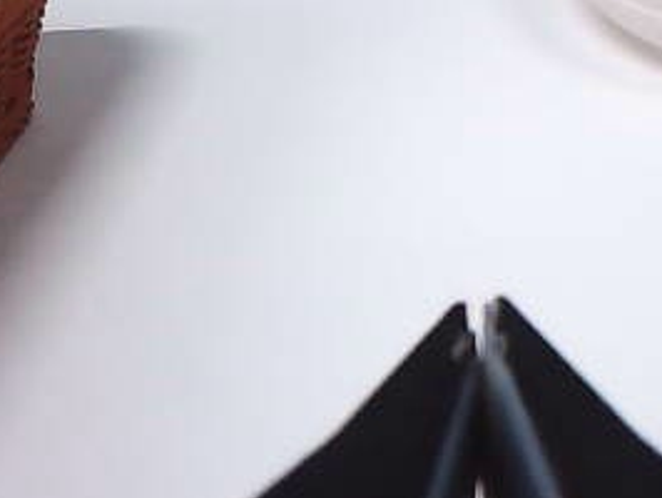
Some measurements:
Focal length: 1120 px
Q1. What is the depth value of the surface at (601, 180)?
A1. 33.2 centimetres

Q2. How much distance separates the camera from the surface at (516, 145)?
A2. 35.5 centimetres

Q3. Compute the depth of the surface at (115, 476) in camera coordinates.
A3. 28.0 centimetres

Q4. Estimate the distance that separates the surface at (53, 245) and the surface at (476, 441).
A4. 26.3 centimetres

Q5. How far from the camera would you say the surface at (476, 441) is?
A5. 11.4 centimetres

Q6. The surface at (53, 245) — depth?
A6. 35.8 centimetres

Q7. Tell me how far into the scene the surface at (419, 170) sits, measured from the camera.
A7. 35.5 centimetres

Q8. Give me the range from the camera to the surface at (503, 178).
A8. 34.3 centimetres

